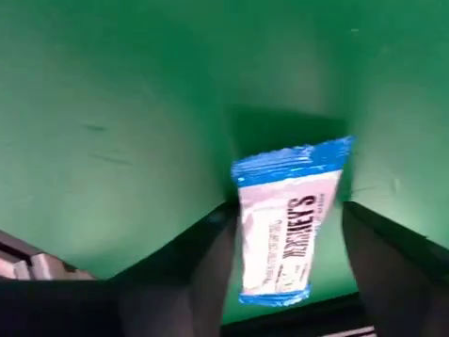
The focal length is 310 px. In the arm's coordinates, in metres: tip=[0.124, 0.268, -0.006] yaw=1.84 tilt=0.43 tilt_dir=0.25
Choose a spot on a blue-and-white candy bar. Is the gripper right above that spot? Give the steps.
Blue-and-white candy bar: at (287, 229)
Where the gripper would land: (296, 218)
Offset right in the image ~ -0.003 m
Offset up in the image ~ 0.003 m
Image right, in the arm's axes = (cos(yaw), sin(yaw)) = (cos(1.84), sin(1.84)) = (-0.266, 0.964)
Image up, in the arm's axes = (-sin(yaw), cos(yaw)) = (-0.964, -0.266)
Move = offset right * image right + offset up * image up = -0.003 * (-0.266, 0.964) + 0.003 * (-0.964, -0.266) = (-0.002, -0.004) m
New position = tip + move = (0.124, 0.268) + (-0.002, -0.004) = (0.122, 0.264) m
Distance to move = sqrt((-0.002)**2 + (-0.004)**2) = 0.004 m
Lined up (within 0.02 m)? 0.004 < 0.02, so yes
